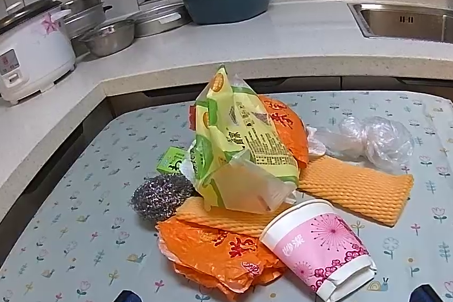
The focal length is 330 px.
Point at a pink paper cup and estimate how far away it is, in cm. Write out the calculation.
Location: (317, 252)
Edge pixels: (283, 211), (361, 286)
Size in pixels = sqrt((361 - 283)**2 + (286 - 211)**2) = 108 px
Actual size ~ 9.8 cm
Depth = focal length * actual size / size in pixels = 330 * 9.8 / 108 = 29.9 cm
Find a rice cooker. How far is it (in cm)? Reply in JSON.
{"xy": [26, 53], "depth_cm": 56.9}
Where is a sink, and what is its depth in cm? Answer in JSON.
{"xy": [448, 26], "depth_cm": 85.6}
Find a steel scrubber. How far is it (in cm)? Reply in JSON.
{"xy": [161, 197], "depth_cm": 34.9}
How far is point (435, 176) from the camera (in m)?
0.379
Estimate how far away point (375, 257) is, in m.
0.306
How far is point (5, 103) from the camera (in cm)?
69.7
